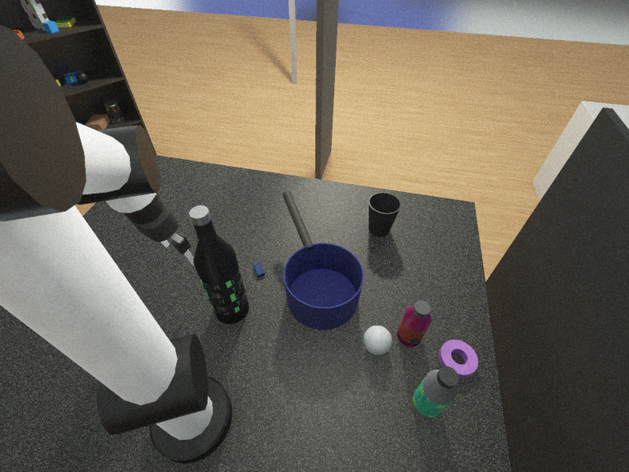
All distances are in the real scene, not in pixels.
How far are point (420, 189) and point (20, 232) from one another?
80.86 inches

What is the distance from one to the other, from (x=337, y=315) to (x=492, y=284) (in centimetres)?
78.7

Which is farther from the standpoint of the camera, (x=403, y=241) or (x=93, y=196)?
(x=403, y=241)

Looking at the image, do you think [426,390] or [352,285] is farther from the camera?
[352,285]

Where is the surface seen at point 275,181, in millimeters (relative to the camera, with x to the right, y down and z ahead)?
(-125, -175, 1065)

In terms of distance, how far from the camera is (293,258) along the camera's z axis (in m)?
0.745

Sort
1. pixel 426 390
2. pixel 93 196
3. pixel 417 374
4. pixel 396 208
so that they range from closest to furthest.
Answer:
pixel 93 196 → pixel 426 390 → pixel 417 374 → pixel 396 208

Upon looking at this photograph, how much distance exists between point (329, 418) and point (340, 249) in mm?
339

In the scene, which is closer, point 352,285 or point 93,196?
point 93,196

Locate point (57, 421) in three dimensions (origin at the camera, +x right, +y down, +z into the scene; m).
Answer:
(-0.463, 0.333, 0.598)

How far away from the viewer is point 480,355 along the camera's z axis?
68.4 cm

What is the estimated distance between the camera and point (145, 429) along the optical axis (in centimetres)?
58.9

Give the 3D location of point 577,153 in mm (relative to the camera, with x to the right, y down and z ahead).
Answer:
(649, -203, 821)

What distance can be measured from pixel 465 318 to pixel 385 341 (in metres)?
0.220

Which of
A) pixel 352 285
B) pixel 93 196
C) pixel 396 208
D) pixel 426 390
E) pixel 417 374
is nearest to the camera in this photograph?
pixel 93 196

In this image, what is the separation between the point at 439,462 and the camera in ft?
1.833

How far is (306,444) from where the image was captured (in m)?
0.575

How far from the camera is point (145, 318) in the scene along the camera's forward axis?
1.132ft

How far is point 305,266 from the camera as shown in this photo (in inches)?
31.55

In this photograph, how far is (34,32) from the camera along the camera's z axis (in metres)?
1.601

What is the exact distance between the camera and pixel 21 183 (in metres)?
0.167

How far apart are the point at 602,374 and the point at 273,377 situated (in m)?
0.620

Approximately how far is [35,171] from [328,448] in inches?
23.08
